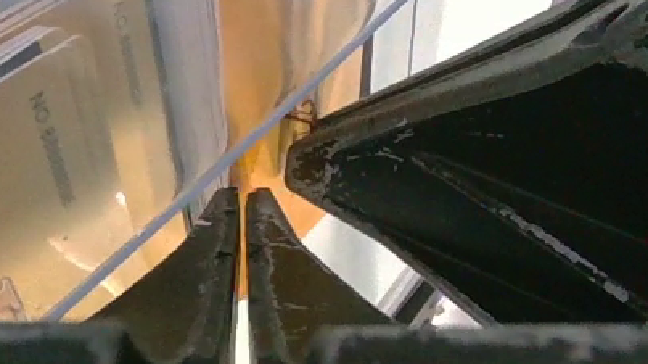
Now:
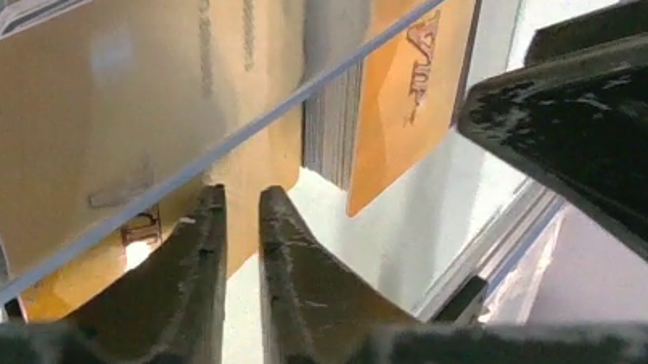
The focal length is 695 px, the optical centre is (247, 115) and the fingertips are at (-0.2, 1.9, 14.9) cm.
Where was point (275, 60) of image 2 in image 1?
[140, 170]
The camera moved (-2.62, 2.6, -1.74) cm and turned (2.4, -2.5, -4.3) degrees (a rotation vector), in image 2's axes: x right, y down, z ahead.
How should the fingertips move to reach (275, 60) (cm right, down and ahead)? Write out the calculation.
In image 1: (140, 170)
Lens distortion: small
With the camera's turn undone = (140, 170) rotated by (-2.4, 2.5, 4.3) degrees = (166, 192)
Shift in y = 192 - 60 = 132 px
Pixels from centre = 192 - 115 = 77 px
Depth = (focal length * move down - pixels from centre * move ahead) / shift = (695 * 2.6 - 77 * (-1.74)) / 132 = (1807 - (-133.98)) / 132 = 1940.98 / 132 = 14.7 cm
Right of the camera = (x - centre x) * depth / focal length = (275 - 247) * 14.7 / 695 = 0.6 cm
Down from the camera = (y - centre y) * depth / focal length = (60 - 115) * 14.7 / 695 = -1.2 cm
Offset = (right, down, depth) - fingertips = (0.6, -1.2, 14.7) - (-0.2, 1.9, 14.9) = (0.8, -3.1, -0.2) cm
If I closed now, would that point be between the fingertips? no
